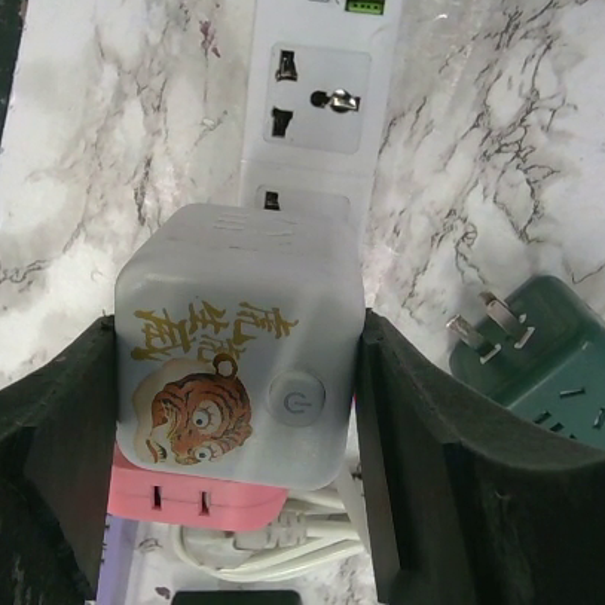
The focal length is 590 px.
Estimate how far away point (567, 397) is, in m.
0.193
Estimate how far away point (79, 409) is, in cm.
9.9
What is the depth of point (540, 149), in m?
0.224
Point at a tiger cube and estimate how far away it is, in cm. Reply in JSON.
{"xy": [238, 301], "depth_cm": 12.8}
